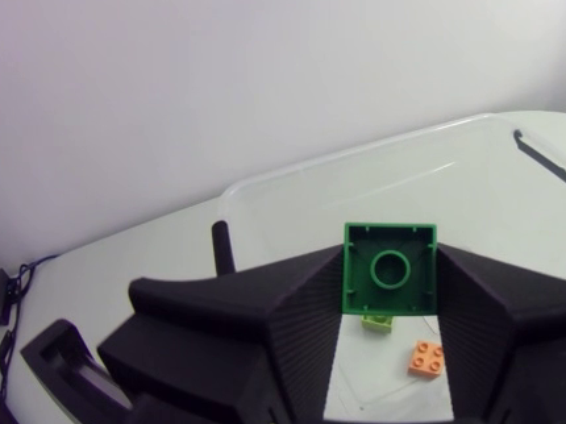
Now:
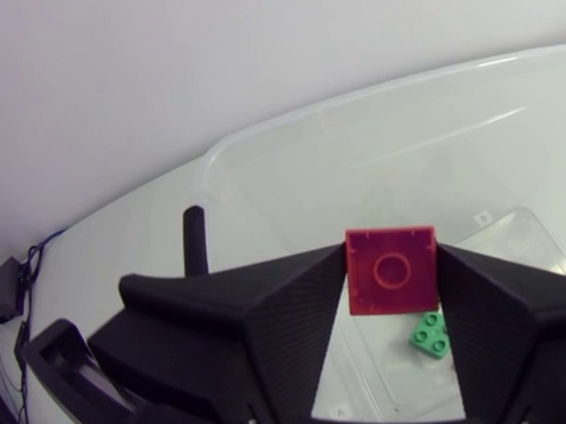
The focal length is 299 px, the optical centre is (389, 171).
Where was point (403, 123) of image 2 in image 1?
[357, 178]
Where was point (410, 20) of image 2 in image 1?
[373, 96]
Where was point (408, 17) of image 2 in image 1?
[372, 94]
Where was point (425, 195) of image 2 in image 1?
hidden
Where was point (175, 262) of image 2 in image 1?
hidden
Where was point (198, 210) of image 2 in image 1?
[223, 224]
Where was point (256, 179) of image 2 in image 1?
[257, 211]
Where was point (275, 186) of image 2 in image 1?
[269, 218]
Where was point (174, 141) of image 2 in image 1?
[171, 189]
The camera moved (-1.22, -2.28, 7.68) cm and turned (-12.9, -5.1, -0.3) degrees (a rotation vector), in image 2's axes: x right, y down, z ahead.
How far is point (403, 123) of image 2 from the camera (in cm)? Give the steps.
Match in image 1: (357, 178)
Lens distortion: small
Without the rotation = (357, 178) rotated by (12.9, 5.1, 0.3) degrees = (384, 110)
Parallax in x = 384 - 403 = -19 px
Pixels from centre = 384 - 389 = -5 px
Depth = (focal length × move right - pixels from centre × move ahead) / parallax = (299 × (-1.22) - (-5) × 7.68) / (-19) = (-364.78 - (-38.4)) / (-19) = -326.38 / (-19) = 17.2 cm
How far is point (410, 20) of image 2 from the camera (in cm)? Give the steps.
Match in image 1: (373, 96)
Lens distortion: too large to triangulate
Depth by eye ≈ 41.1 cm
